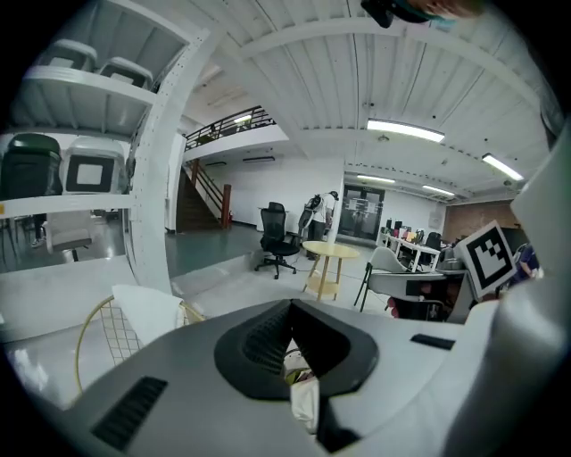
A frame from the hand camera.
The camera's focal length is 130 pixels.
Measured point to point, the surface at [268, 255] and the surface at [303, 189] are 2.31m apart.
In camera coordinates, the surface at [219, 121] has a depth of 3.67m.
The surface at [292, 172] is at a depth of 3.97m.
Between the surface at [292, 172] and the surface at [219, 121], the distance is 3.25m.
